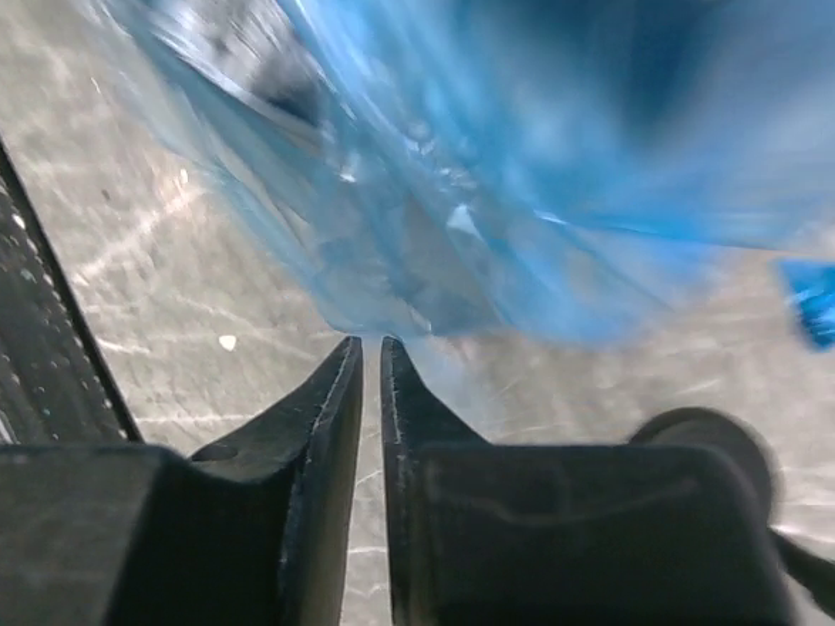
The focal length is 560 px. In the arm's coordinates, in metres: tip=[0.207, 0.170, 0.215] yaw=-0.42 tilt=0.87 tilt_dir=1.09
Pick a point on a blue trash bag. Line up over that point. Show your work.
Blue trash bag: pixel (470, 138)
Where the gripper would land: (361, 308)
Error right in the picture ≈ 0.066 m
Error up in the picture ≈ 0.104 m
Picture right, in the arm's axes = (cos(yaw), sin(yaw)) = (cos(-0.42), sin(-0.42)) = (0.913, -0.408)
Picture up, in the arm's axes = (-sin(yaw), cos(yaw)) = (0.408, 0.913)
Move = error right * picture right + error up * picture up = 0.066 * (0.913, -0.408) + 0.104 * (0.408, 0.913) = (0.103, 0.068) m
Target = tip + move = (0.207, 0.170) + (0.103, 0.068) = (0.310, 0.238) m
Length of the move = sqrt(0.103^2 + 0.068^2) = 0.123 m
Lined up before the move (within 0.02 m)? 0.123 >= 0.02, so no
